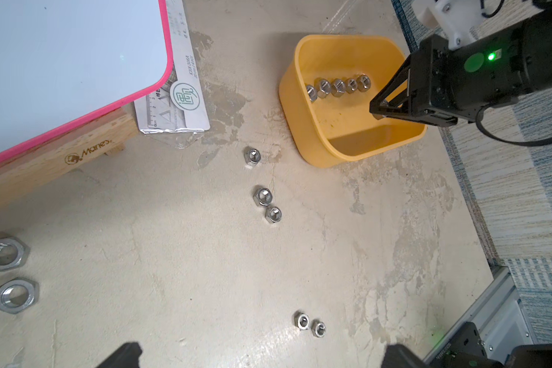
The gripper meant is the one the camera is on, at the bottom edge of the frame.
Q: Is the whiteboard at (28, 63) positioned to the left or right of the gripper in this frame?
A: left
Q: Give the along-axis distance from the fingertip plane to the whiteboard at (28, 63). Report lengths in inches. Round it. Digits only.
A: 5
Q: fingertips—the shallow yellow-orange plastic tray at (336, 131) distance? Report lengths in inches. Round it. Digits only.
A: 14
